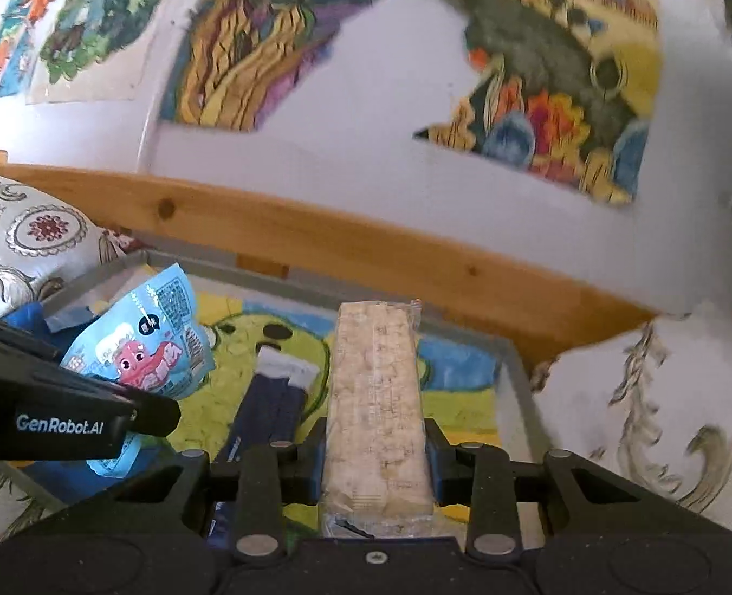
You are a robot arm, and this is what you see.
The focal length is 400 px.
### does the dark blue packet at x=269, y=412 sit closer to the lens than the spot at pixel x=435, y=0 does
yep

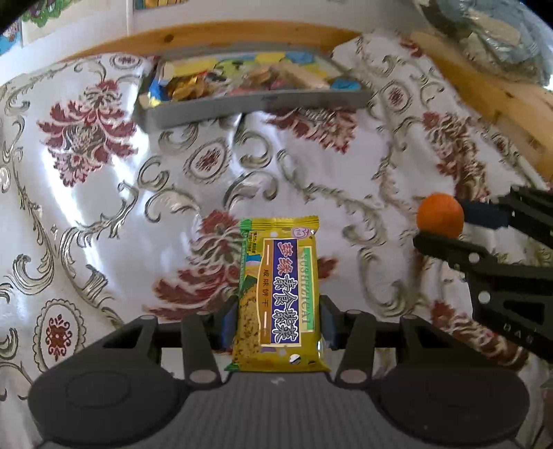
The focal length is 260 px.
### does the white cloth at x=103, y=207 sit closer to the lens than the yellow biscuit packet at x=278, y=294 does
nope

